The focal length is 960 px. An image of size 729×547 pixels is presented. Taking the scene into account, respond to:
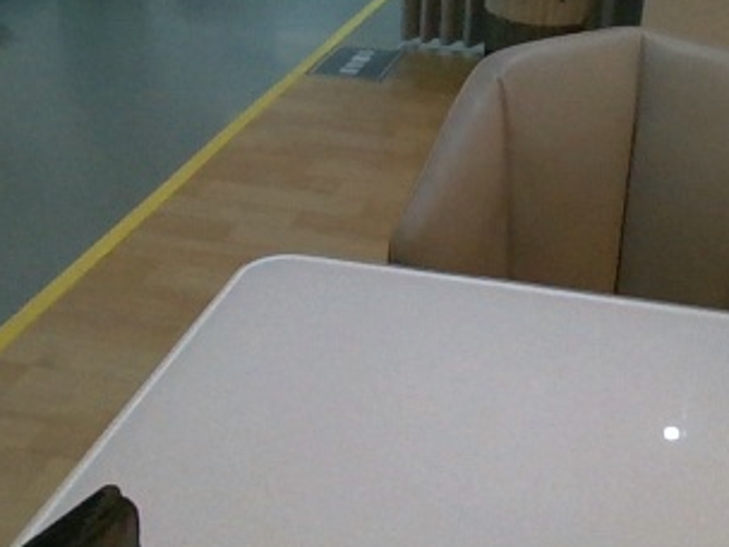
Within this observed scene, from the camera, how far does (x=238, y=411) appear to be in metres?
0.681

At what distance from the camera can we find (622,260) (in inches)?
34.56

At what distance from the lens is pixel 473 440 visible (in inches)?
25.66

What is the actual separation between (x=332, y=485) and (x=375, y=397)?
103 mm

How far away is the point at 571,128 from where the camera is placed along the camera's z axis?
0.856 metres

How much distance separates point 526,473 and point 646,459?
0.282 ft

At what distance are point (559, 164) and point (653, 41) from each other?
0.138 metres

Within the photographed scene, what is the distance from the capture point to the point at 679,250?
0.854 meters

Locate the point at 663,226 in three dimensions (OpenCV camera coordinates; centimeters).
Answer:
(27.2, -4.2, 85.6)

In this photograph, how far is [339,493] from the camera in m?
0.605

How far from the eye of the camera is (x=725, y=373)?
74.0cm

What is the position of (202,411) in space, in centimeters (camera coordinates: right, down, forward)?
(-11.3, 9.8, 68.1)

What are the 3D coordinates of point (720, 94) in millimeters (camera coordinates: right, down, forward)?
(313, -157, 828)

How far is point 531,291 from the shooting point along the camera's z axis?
33.43 inches

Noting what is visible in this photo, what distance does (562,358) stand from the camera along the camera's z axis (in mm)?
759
